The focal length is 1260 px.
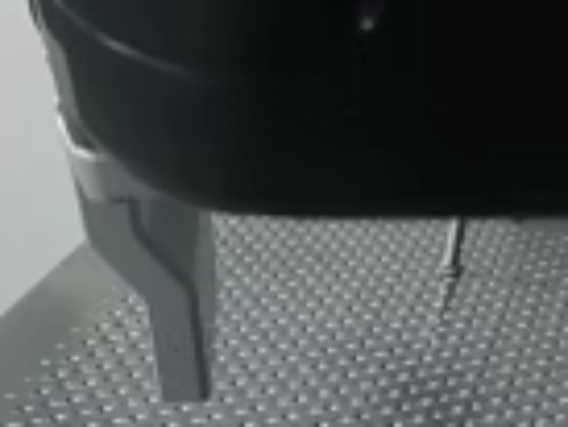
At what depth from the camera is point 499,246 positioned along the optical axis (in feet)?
3.15

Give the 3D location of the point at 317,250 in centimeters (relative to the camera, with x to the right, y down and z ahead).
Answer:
(2.4, 2.7, 92.4)

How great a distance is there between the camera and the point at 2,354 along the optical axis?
766mm

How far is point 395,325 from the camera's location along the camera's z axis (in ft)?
2.76

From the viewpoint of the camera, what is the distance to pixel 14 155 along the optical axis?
5.795 ft

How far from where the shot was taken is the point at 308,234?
94.9 centimetres

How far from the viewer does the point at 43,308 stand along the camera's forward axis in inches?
32.14

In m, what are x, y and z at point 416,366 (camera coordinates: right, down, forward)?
(0.085, 0.098, 0.797)

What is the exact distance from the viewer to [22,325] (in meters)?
0.80

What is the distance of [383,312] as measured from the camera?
2.802 feet

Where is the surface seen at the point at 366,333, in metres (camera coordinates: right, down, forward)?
(0.055, 0.079, 0.826)

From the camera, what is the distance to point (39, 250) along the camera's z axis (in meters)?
1.82
